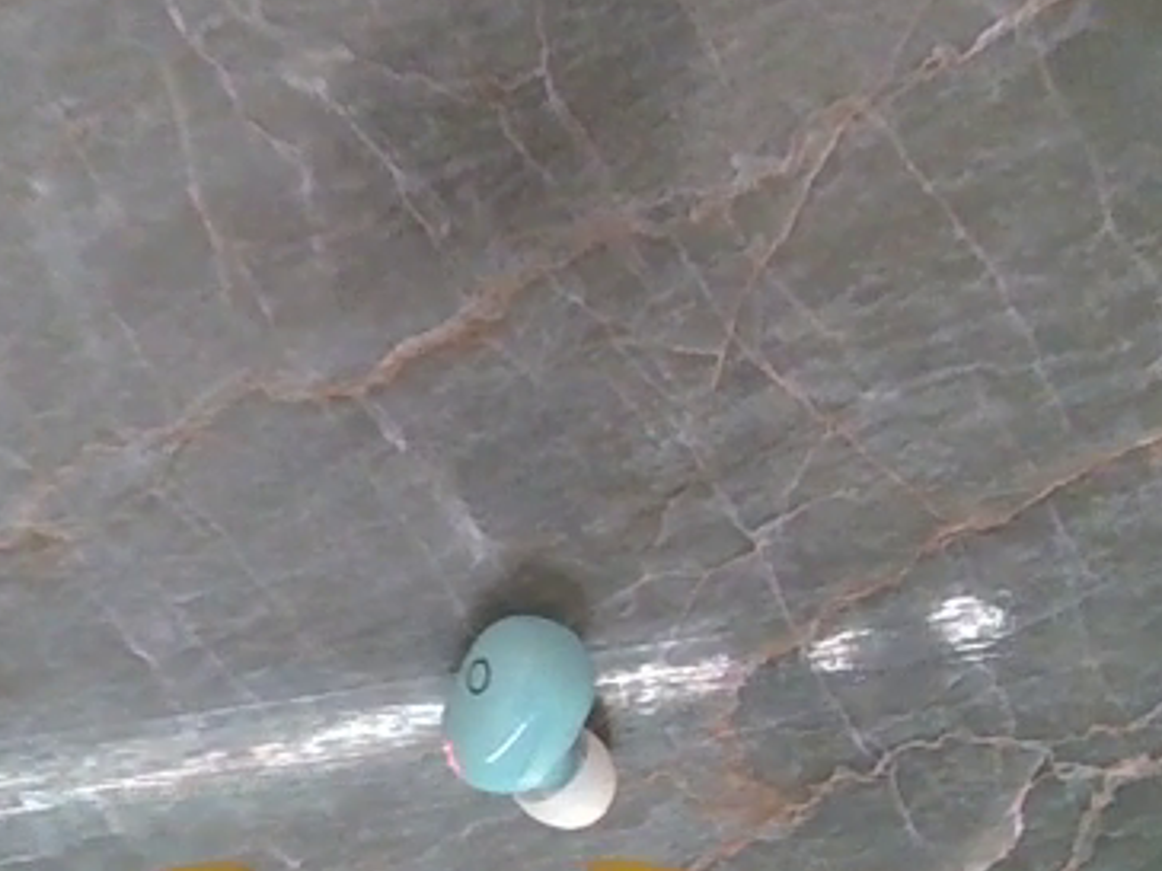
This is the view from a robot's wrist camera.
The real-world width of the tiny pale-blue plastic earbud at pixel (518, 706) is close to 0.6 in.
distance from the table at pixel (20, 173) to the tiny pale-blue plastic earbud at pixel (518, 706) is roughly 3.2 in
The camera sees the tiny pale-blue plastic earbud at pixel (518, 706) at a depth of 5.5 in.
